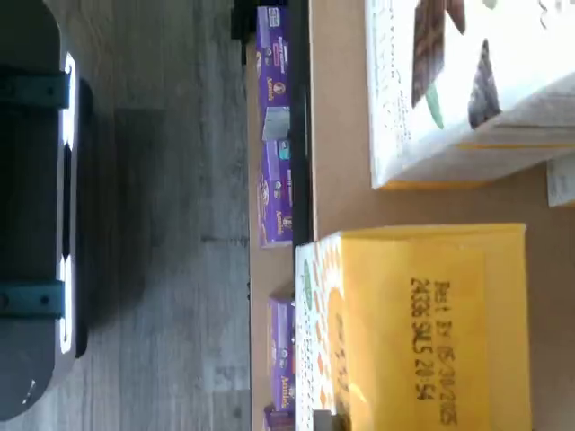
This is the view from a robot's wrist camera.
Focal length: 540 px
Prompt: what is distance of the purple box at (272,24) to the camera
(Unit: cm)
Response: About 74.1 centimetres.

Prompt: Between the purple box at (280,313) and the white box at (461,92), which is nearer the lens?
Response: The white box.

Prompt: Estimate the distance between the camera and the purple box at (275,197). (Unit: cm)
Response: About 72.6 centimetres.

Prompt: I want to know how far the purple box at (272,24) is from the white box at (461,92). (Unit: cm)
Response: About 62.5 centimetres.

